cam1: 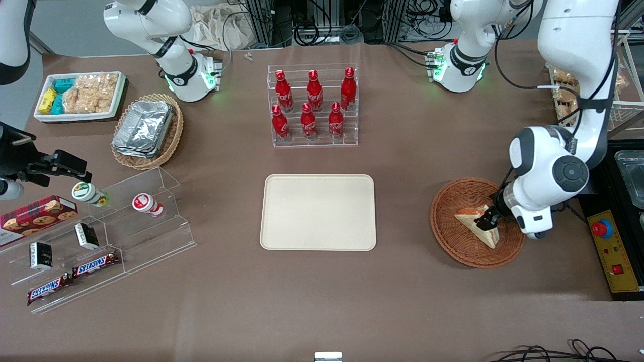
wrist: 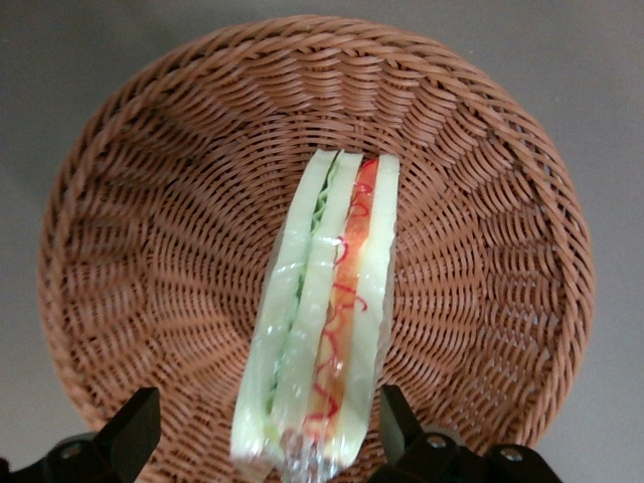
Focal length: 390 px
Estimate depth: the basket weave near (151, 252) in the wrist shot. The basket weave near (151, 252) in the wrist shot has a depth from the camera of 0.235 meters.
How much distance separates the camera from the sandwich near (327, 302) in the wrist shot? Measured from the camera, the sandwich near (327, 302) in the wrist shot is 0.169 meters away.
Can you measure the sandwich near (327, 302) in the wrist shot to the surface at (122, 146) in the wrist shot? From the sandwich near (327, 302) in the wrist shot to the surface at (122, 146) in the wrist shot it is 0.128 meters.
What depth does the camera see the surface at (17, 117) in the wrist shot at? The depth of the surface at (17, 117) in the wrist shot is 0.239 meters.
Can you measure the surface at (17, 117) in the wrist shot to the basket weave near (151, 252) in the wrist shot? The distance of the surface at (17, 117) in the wrist shot from the basket weave near (151, 252) in the wrist shot is about 0.119 meters.
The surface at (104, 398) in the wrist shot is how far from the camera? The camera sees the surface at (104, 398) in the wrist shot at a depth of 0.224 meters.
